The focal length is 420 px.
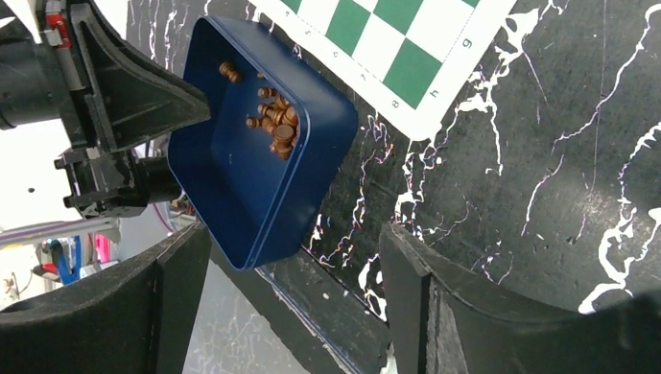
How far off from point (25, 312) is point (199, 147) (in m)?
0.445

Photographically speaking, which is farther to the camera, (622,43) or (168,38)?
(168,38)

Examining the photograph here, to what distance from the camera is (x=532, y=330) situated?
1.91 inches

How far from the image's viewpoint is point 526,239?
0.843 ft

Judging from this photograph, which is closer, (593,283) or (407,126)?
(593,283)

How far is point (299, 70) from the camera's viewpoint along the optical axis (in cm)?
34.9

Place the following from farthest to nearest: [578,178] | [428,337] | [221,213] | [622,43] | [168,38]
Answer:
[168,38]
[221,213]
[578,178]
[622,43]
[428,337]

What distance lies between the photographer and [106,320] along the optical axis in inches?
2.87

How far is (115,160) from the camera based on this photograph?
0.470 metres

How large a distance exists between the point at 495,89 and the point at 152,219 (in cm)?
59.9

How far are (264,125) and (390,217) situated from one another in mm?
161

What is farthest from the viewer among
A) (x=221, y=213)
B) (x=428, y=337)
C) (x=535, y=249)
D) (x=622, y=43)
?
(x=221, y=213)

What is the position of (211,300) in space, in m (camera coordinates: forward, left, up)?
(0.571, 0.165, -0.157)

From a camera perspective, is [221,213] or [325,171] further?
[221,213]

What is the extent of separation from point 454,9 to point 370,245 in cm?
18.7

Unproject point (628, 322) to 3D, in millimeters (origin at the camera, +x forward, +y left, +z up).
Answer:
(39, -27, -12)

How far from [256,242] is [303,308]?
0.349 ft

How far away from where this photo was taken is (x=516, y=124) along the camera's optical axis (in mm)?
251

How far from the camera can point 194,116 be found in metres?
0.323

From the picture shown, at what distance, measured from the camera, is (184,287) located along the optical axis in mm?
119

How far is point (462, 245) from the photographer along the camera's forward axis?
0.945 ft

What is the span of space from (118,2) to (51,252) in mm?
742

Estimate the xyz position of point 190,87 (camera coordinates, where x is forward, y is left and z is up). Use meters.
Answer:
(0.329, 0.113, 0.080)
